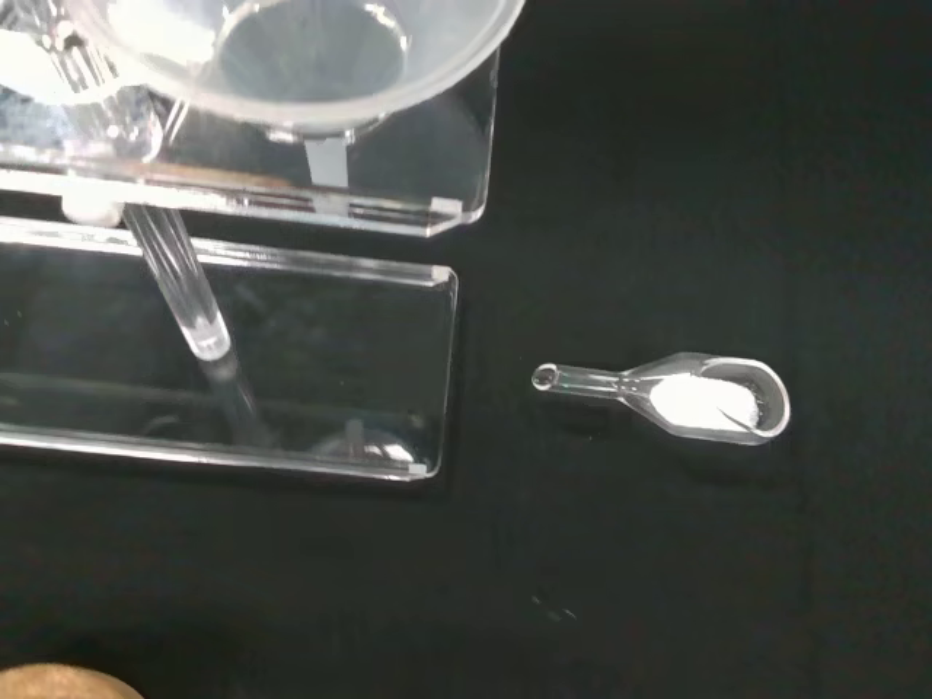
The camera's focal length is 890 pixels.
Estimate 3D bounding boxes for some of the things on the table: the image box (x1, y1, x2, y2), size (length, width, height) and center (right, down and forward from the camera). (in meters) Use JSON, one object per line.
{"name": "glass weighing scoop", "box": [532, 352, 791, 446], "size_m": [0.103, 0.032, 0.023], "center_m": [0.081, 0.018, 0.372]}

